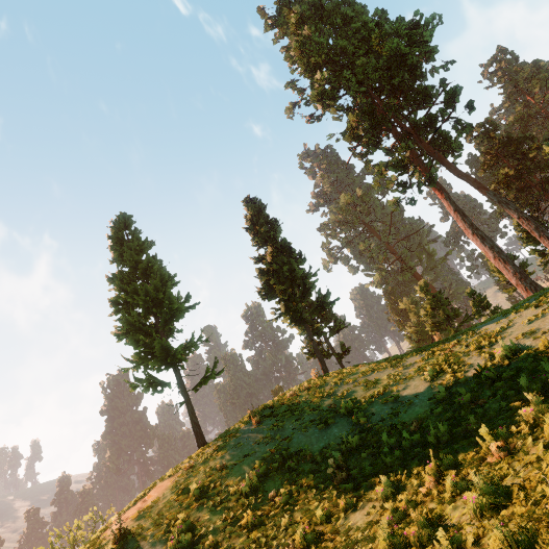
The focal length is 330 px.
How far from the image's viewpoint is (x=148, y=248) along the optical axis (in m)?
23.3

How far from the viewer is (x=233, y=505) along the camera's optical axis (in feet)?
37.4

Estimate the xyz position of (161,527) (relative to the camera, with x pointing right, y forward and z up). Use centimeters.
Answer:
(-364, 1148, -819)

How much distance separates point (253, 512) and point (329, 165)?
7026 cm

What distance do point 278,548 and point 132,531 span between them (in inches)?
250

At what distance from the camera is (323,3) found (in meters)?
33.2

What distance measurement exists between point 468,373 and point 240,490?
866cm

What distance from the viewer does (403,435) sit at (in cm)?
954

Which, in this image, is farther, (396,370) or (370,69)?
(370,69)

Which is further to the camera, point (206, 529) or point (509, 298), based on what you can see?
point (509, 298)

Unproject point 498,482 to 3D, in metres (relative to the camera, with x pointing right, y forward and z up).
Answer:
(3.25, 4.88, -3.00)

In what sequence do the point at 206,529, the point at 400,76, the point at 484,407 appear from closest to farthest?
1. the point at 484,407
2. the point at 206,529
3. the point at 400,76

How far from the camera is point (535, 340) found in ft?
33.5

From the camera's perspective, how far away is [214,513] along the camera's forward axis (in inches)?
449

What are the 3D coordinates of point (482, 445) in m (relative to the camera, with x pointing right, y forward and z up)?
(4.26, 6.85, -3.46)

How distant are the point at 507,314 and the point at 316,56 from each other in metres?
28.2

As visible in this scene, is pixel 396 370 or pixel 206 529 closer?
pixel 206 529

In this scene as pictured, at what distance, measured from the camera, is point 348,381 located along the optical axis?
16.6 m

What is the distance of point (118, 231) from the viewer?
2385cm

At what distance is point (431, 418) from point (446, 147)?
2870 cm

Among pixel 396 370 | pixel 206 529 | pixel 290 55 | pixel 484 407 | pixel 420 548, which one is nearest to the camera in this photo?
pixel 420 548

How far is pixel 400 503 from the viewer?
6.99 meters

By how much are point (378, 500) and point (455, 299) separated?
73.8 metres
